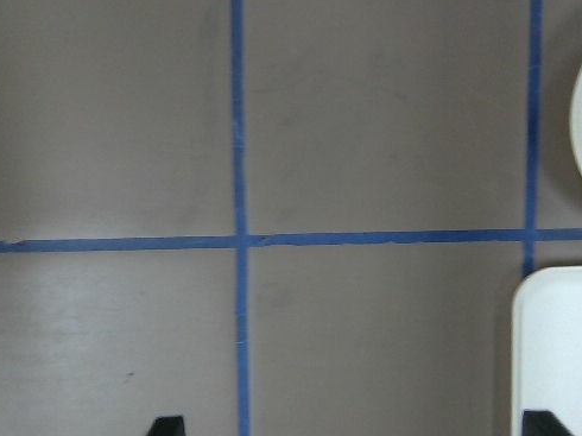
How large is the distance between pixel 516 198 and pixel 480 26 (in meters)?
0.141

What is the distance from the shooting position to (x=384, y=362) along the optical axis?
0.462 meters

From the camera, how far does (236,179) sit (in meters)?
0.450

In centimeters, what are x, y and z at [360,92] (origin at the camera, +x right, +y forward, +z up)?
(5.6, 44.3, 10.1)

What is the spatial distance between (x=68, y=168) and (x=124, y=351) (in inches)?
6.16

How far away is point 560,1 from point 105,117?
0.374m

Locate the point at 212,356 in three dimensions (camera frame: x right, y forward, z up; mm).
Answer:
(-66, 463, -116)

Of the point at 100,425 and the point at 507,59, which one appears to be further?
the point at 100,425

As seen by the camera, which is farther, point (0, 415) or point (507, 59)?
point (0, 415)

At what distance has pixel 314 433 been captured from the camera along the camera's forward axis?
1.535 ft

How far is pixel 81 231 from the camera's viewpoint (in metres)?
0.455

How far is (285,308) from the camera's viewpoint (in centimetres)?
45.9

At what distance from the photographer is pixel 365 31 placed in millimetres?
438

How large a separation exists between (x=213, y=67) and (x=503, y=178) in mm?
251

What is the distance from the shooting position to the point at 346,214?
451 mm

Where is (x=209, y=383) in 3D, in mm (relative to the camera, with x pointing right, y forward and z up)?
(-68, 465, -139)

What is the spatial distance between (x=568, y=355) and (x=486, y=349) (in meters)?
0.069

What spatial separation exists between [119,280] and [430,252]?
0.257 meters

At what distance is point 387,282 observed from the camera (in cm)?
45.6

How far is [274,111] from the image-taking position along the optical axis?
445mm
